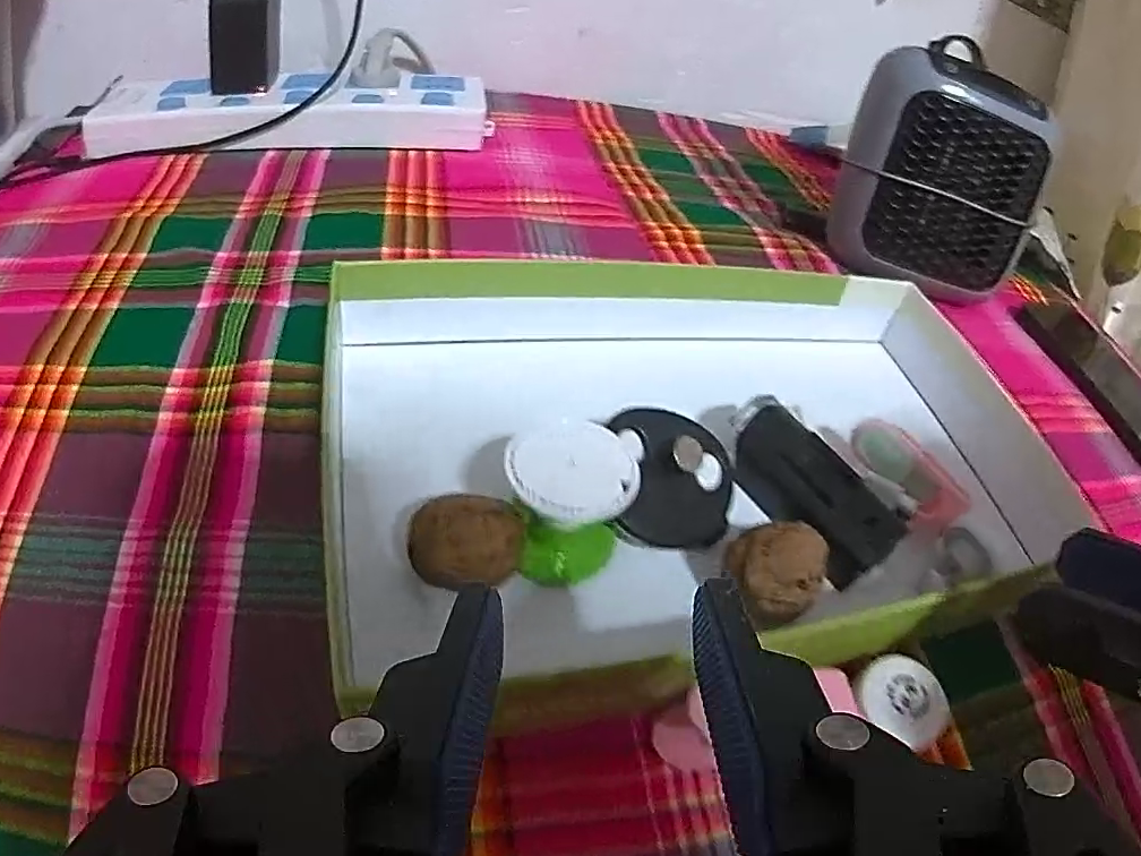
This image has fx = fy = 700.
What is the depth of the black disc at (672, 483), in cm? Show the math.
Actual size ≈ 4.2 cm
Endpoints: (663, 408), (680, 550)
Size in the image = √((680 − 663)² + (550 − 408)²) = 143 px
Depth = focal length × actual size / size in the image = 700 × 4.2 / 143 = 20.6 cm
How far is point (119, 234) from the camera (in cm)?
26.5
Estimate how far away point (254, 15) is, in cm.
31.4
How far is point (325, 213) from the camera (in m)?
0.303
